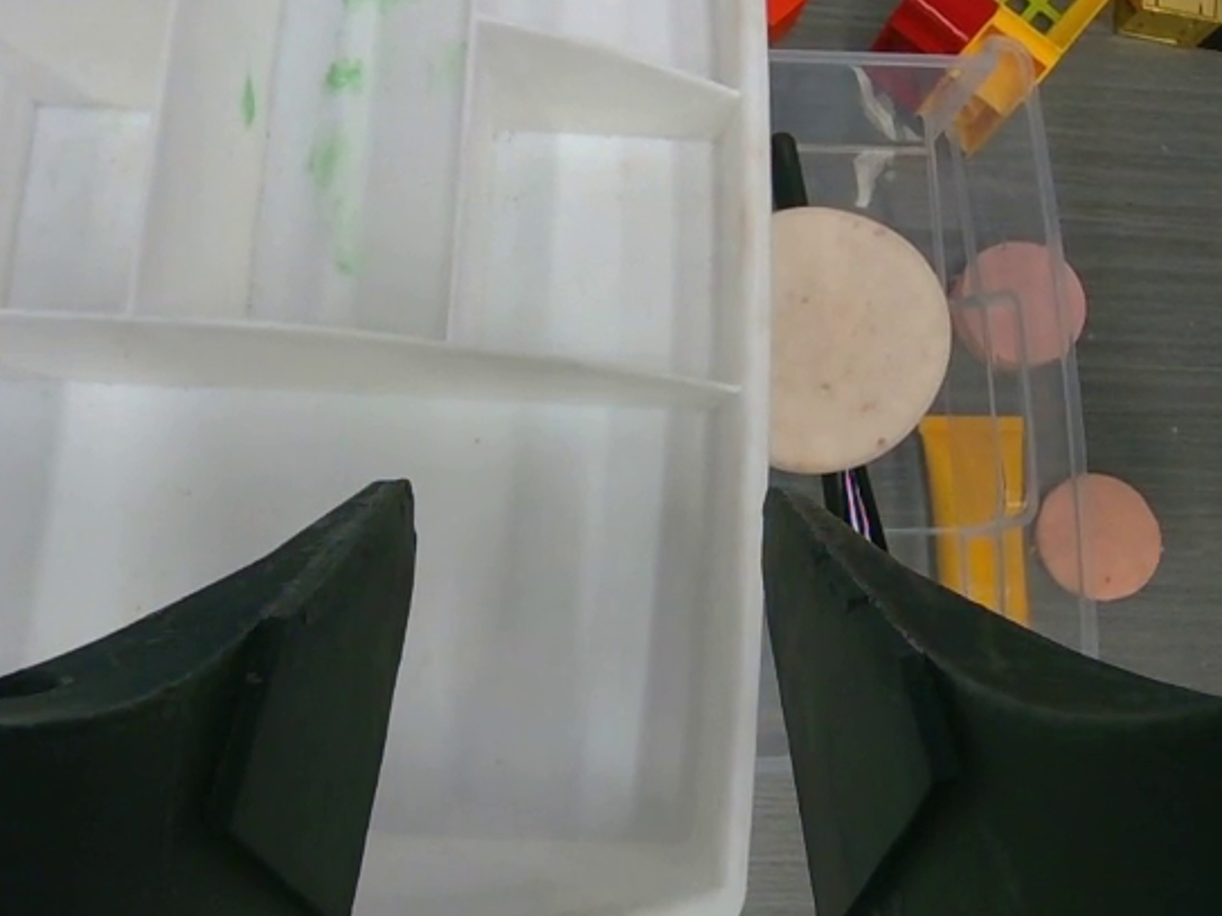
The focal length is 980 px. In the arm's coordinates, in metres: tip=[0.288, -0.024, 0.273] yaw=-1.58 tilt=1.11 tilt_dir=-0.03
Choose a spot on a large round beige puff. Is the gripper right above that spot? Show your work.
Large round beige puff: at (863, 320)
Spot straight below the gripper: (575, 537)
Gap right in the picture ≈ 0.095 m
Gap up in the picture ≈ 0.079 m
Picture right, in the arm's axes = (cos(yaw), sin(yaw)) = (cos(-1.58), sin(-1.58)) = (-0.009, -1.000)
Picture up, in the arm's axes = (-sin(yaw), cos(yaw)) = (1.000, -0.009)
Move = gap right × picture right + gap up × picture up = 0.095 × (-0.009, -1.000) + 0.079 × (1.000, -0.009) = (0.078, -0.096) m
Target = tip + move = (0.288, -0.024) + (0.078, -0.096) = (0.366, -0.120) m
Length of the move = √(0.078² + (-0.096)²) = 0.124 m
Lined up (within 0.02 m)? 0.124 ≥ 0.02, so no
